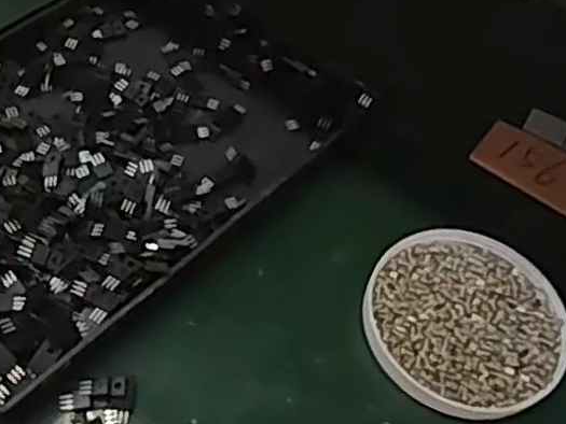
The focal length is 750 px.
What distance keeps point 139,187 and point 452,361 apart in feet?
0.598

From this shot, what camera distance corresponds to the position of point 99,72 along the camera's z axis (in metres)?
0.453

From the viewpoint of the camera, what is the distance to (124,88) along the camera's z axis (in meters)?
0.441

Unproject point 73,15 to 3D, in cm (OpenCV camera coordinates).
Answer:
(-13.5, -12.7, 47.3)

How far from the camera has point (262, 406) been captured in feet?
1.169

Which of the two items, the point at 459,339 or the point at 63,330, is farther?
the point at 459,339

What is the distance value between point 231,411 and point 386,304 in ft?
0.324

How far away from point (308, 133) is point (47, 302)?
0.187m

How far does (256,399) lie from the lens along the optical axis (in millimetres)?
358

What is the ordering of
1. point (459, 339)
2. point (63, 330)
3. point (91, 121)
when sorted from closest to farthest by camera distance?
1. point (63, 330)
2. point (459, 339)
3. point (91, 121)

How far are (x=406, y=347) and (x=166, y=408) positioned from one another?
0.121 meters

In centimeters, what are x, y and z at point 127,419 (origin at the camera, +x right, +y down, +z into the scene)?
(-7.2, 9.7, 34.0)

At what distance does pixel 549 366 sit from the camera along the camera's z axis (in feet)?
1.246

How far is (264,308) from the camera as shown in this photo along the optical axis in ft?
1.274

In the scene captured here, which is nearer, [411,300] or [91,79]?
[411,300]

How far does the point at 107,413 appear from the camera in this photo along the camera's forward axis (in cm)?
33.8

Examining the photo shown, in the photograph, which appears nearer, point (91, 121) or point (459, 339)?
point (459, 339)

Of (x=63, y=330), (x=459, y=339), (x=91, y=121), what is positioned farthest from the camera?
(x=91, y=121)

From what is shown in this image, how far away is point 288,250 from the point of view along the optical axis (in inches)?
16.18

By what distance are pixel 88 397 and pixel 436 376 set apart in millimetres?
166

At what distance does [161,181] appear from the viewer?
1.323 feet

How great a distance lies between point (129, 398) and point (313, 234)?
0.139 m

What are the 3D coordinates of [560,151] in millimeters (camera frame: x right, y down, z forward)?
(166, -37, 489)
